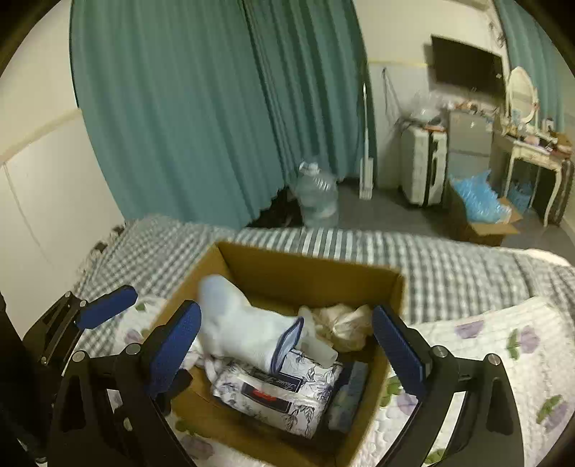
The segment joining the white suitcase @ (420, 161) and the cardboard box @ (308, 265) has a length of 149.2 cm.
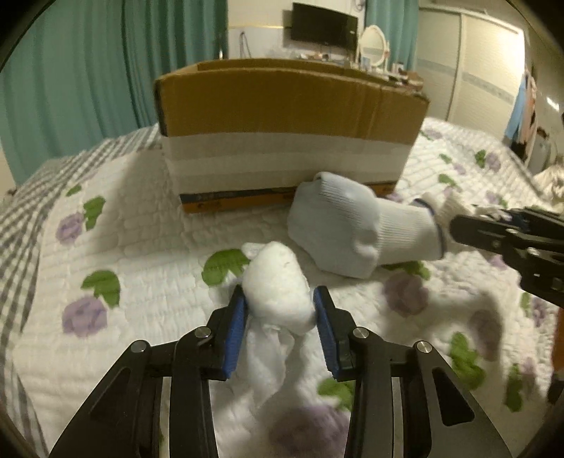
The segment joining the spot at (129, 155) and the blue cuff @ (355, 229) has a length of 26.7 cm.
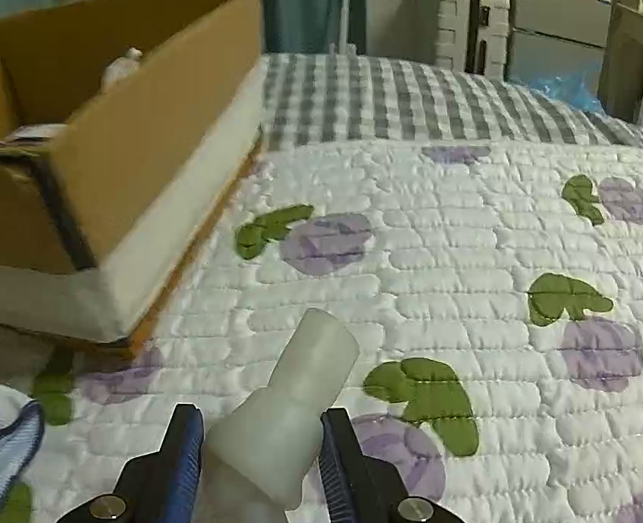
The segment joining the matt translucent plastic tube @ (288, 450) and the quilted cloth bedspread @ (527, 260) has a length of 15.8 cm.
